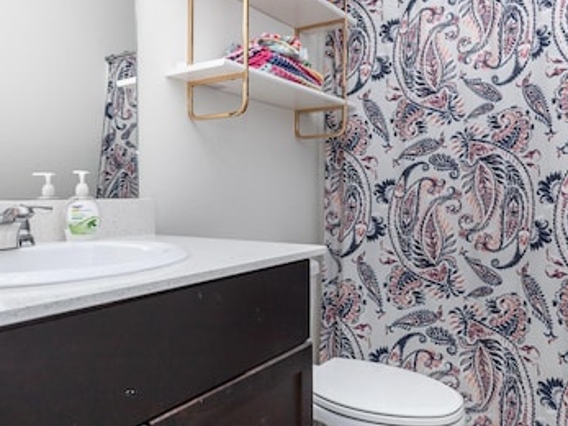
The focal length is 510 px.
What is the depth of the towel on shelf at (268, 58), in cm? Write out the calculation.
Edges: (230, 52), (323, 82)
Actual size ≈ 28.6 cm
Size in pixels = sqrt((323 - 230)^2 + (82 - 52)^2) = 98 px
Distance from the camera = focal length * actual size / size in pixels = 510 * 28.6 / 98 = 148.8 cm
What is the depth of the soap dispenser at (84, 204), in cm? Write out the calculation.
Edges: (82, 169), (82, 239)
Actual size ≈ 15.5 cm
Size in pixels = 239 - 169 = 70 px
Distance from the camera = focal length * actual size / size in pixels = 510 * 15.5 / 70 = 112.9 cm
